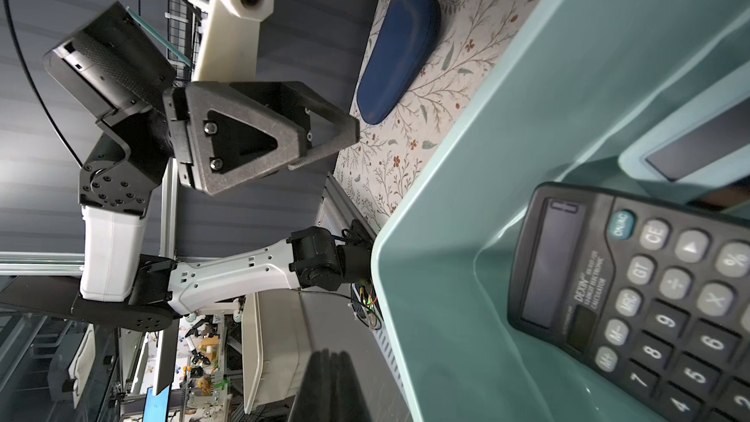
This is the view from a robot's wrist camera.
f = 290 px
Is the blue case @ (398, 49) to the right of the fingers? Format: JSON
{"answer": true}

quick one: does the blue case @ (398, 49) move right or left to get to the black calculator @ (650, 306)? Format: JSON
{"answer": "right"}

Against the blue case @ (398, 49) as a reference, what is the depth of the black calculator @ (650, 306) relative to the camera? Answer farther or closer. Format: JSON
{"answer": "closer"}

